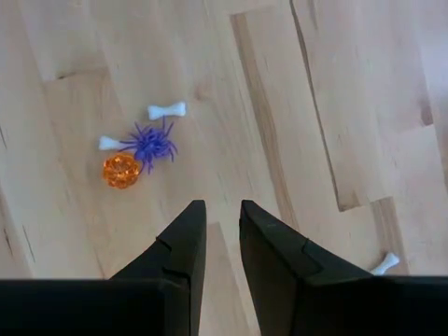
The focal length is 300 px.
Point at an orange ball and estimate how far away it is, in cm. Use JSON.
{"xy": [119, 170], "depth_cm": 19.5}
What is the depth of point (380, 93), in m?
0.218
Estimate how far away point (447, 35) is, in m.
0.219
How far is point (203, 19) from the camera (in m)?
0.202
